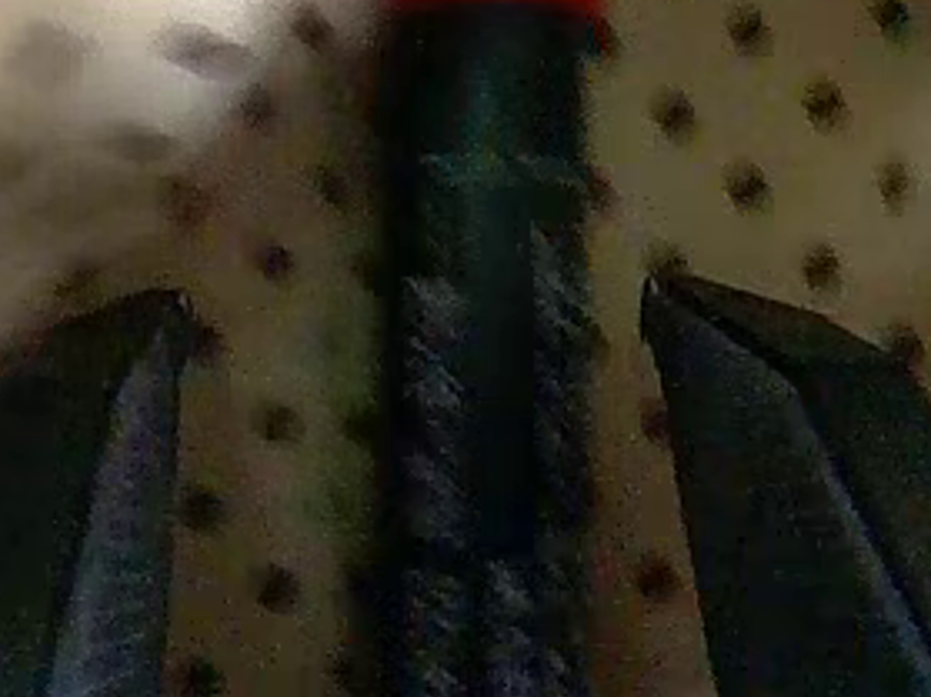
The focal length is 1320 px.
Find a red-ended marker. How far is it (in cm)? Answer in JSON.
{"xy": [482, 418], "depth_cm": 10.1}
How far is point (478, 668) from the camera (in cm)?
9.8
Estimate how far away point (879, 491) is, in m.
0.070
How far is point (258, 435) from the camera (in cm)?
10.7
